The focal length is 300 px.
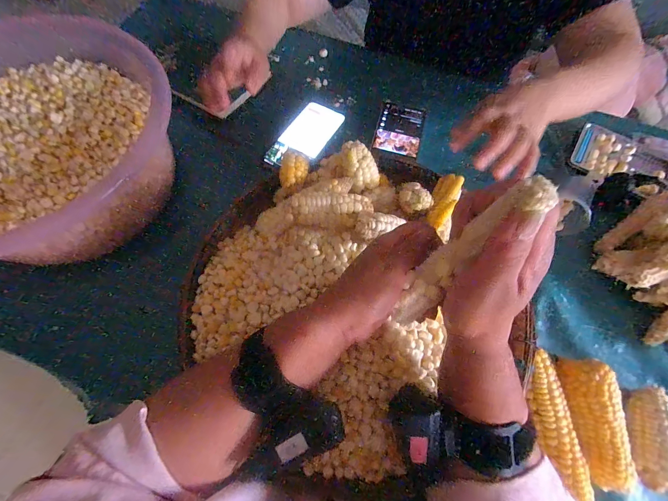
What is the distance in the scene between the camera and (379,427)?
0.268 metres

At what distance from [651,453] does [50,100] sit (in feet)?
2.647

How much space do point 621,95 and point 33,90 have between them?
1260 mm

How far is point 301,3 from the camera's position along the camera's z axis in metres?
0.560

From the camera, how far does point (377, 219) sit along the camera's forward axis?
298mm

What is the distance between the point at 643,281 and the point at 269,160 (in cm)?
51.6

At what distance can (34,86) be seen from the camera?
15.59 inches

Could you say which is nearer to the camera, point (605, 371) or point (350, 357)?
point (350, 357)

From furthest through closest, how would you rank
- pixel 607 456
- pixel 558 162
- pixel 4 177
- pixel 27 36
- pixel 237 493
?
pixel 27 36 > pixel 558 162 > pixel 4 177 > pixel 607 456 > pixel 237 493

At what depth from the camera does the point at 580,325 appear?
1.241 ft

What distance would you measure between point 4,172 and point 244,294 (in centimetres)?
31.1

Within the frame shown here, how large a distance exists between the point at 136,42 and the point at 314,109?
10.15 inches

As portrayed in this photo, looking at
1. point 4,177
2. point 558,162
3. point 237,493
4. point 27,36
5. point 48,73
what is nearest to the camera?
point 237,493

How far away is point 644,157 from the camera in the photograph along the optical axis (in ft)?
1.595

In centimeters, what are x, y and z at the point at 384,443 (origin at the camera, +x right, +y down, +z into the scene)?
(4.6, 17.4, 26.7)

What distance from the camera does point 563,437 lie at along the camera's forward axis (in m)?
0.297

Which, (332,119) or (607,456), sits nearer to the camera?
(607,456)

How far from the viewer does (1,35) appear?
0.503 m

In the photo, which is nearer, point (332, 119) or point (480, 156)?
point (480, 156)

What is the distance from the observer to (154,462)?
209 mm

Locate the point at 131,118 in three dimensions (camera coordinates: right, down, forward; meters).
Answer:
(-0.263, -0.173, 0.385)

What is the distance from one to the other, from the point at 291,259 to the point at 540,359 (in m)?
0.294

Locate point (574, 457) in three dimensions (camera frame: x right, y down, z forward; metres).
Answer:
(0.237, 0.204, 0.291)
